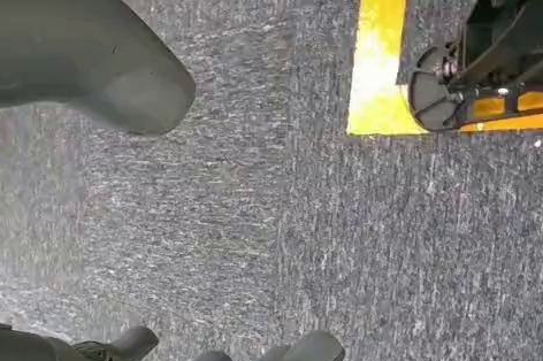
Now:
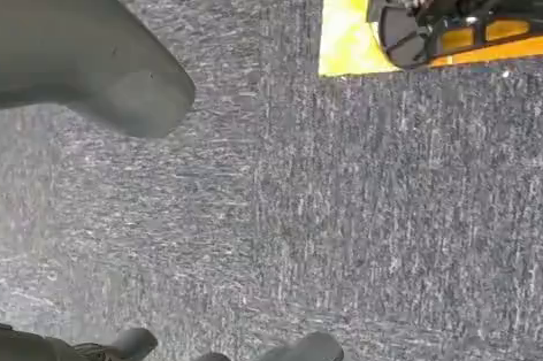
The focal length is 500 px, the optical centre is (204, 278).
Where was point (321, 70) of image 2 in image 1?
[349, 128]
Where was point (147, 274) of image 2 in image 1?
[166, 317]
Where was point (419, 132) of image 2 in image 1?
[447, 196]
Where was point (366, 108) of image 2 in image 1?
[394, 168]
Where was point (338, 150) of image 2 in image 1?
[364, 207]
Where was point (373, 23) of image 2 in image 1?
[403, 86]
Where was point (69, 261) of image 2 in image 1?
[89, 298]
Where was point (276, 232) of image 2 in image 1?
[298, 285]
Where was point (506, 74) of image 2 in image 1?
[538, 143]
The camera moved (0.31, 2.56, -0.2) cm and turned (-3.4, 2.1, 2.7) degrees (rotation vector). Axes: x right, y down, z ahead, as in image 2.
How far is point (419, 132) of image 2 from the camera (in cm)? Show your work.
Match in image 1: (447, 196)
Lens distortion: small
Corrected for the turn = (447, 196) rotated by (3.4, -2.1, -2.7) degrees = (423, 156)
Disparity in y = 156 - 132 = 24 px
Pixels from centre = 156 - 278 = -122 px
Depth = (focal length × move down - pixels from centre × move ahead) / disparity = (500 × 2.56 - (-122) × (-0.2)) / 24 = (1280 - 24.4) / 24 = 1255.6 / 24 = 52.3 cm
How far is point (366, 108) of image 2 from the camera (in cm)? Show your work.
Match in image 1: (394, 168)
Lens distortion: small
Corrected for the turn = (394, 168) rotated by (3.4, -2.1, -2.7) degrees = (370, 130)
Disparity in y = 130 - 108 = 22 px
Pixels from centre = 130 - 278 = -148 px
Depth = (focal length × move down - pixels from centre × move ahead) / disparity = (500 × 2.56 - (-148) × (-0.2)) / 22 = (1280 - 29.6) / 22 = 1250.4 / 22 = 56.8 cm
